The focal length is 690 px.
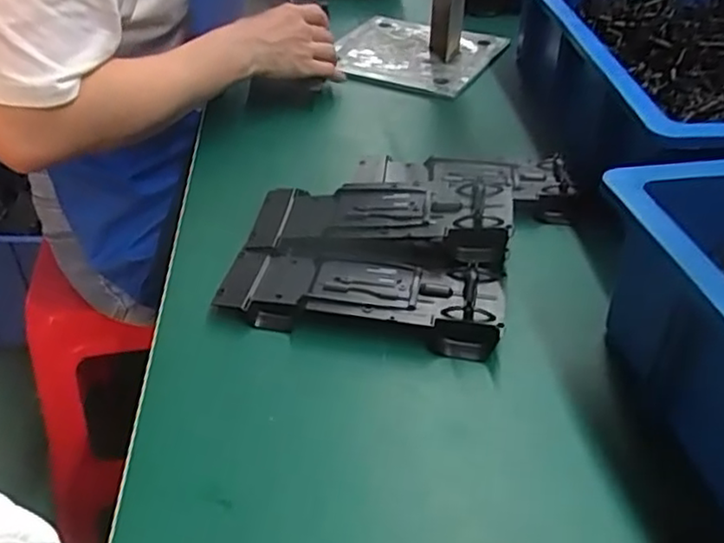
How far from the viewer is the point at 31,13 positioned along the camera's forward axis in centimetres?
52.7

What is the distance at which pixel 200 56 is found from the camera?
62.9 centimetres

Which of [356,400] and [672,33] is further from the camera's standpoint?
[672,33]

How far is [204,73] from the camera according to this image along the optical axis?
2.071 feet

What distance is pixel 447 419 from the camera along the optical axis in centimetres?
41.4

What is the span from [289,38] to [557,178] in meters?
0.310

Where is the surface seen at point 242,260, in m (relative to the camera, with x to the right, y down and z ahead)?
(-0.090, -0.008, 0.511)

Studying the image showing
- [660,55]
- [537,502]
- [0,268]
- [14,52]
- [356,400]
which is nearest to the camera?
[537,502]

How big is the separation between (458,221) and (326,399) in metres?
0.162

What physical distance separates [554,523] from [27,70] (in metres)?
0.495

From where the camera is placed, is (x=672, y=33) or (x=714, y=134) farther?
(x=672, y=33)

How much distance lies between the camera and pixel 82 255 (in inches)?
31.25

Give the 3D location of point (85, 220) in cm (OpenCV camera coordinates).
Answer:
(-31.3, -5.8, 75.9)

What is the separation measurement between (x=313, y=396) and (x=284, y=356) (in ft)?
0.129

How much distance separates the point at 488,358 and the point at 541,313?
6.8cm

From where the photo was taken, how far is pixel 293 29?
70.5cm

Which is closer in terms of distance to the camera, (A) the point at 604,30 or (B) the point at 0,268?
(A) the point at 604,30

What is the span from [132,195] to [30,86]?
0.232 metres

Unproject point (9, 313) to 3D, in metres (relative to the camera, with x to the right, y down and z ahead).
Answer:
(-0.758, 0.090, 1.438)

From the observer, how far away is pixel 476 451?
39.9cm

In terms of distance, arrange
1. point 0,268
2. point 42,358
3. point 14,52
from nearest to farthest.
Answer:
point 14,52 < point 42,358 < point 0,268

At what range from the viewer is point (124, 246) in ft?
2.532

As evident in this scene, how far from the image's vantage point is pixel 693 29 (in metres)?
0.713
